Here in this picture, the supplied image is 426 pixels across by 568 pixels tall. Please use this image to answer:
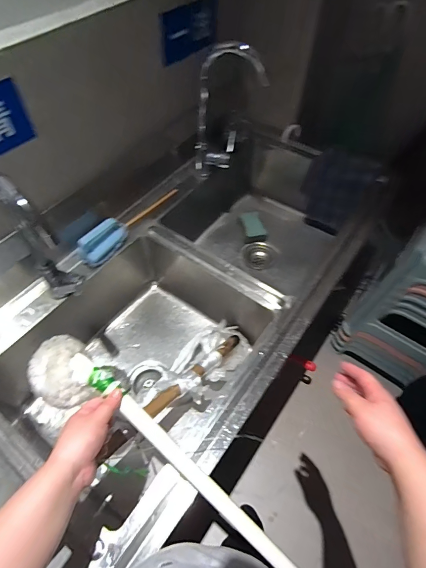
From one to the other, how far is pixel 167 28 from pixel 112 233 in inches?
19.53

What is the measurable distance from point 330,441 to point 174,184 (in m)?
1.08

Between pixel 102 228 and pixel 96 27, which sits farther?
pixel 102 228

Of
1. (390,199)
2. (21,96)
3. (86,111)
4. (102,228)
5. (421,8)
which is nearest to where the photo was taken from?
(21,96)

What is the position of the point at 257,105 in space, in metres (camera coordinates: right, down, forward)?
(0.136, -0.557, 1.069)

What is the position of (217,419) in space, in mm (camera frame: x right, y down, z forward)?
(7, 250, 626)

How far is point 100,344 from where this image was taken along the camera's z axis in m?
0.95

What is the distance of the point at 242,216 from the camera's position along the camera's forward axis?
117.2 centimetres

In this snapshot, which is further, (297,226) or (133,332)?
(297,226)

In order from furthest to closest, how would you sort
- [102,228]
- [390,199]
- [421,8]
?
[390,199] → [421,8] → [102,228]

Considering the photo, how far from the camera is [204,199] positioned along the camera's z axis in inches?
42.82

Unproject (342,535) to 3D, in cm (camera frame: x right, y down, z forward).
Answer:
(43.0, 83.9, 114.8)

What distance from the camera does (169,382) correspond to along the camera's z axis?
0.75 meters

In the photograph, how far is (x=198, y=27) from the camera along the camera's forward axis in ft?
2.81

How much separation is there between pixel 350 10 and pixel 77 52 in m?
0.79

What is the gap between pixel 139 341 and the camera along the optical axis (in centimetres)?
96.9

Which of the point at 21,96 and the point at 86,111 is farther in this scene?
the point at 86,111

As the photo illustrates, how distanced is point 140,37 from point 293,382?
1.24 meters

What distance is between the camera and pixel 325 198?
3.502 feet

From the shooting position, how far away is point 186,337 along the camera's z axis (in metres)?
0.97

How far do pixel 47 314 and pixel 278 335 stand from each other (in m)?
0.52

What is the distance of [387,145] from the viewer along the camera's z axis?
1207 millimetres

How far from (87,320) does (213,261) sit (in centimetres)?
37.5
